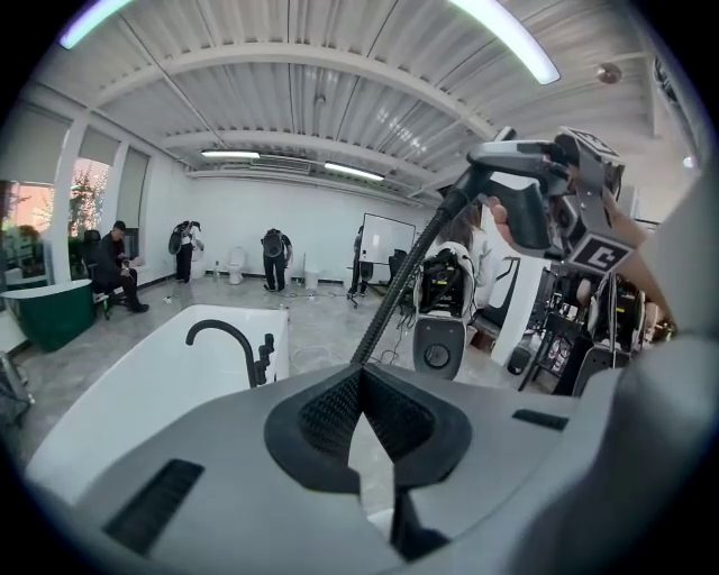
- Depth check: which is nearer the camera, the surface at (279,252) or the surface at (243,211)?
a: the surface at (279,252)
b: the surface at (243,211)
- a
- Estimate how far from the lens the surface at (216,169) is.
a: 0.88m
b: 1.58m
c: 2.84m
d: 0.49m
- c
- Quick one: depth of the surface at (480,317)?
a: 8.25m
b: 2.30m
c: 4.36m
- b
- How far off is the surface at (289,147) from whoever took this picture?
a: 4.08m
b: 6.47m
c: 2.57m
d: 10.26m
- c
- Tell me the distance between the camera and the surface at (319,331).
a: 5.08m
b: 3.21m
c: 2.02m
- c
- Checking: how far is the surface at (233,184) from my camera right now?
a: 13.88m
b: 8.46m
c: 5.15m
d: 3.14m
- d
